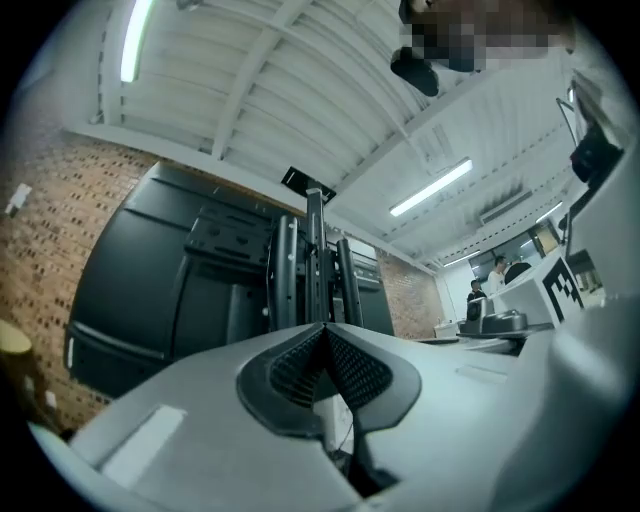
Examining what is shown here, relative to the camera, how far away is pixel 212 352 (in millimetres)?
61

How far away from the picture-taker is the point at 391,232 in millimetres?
2800

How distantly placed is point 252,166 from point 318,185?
1.388m

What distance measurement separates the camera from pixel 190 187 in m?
0.363

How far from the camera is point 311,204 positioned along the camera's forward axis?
540 mm

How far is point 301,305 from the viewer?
383mm

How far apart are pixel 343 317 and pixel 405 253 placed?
3595mm

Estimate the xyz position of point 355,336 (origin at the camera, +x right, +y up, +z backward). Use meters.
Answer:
(0.021, -0.053, -0.087)

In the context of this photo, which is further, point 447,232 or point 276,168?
point 447,232

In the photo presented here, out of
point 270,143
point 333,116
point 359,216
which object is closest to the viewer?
point 333,116

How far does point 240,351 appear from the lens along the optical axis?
0.066 meters

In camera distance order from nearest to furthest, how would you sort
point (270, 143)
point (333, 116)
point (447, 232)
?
1. point (333, 116)
2. point (270, 143)
3. point (447, 232)

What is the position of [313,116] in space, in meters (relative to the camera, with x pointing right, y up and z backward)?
(-0.086, 1.267, -1.110)

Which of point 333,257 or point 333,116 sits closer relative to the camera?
point 333,257

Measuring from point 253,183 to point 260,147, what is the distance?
396 millimetres

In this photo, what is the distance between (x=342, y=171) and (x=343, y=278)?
1622 millimetres

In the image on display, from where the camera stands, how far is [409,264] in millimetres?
3357

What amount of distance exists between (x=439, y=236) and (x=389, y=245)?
4.071 ft

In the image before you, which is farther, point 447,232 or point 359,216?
point 447,232

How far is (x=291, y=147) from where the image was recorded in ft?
4.503

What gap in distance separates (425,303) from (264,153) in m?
4.175

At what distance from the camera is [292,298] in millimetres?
294

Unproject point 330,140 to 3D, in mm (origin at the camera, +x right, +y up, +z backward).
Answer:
(78, 1156, -1332)
